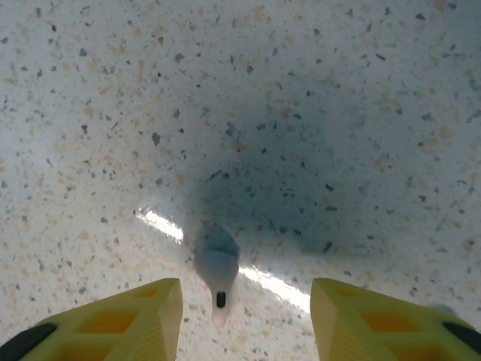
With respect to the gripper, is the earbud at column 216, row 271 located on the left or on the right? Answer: I'd say left.
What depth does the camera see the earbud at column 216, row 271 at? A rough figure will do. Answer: I'd say 0.11 m.
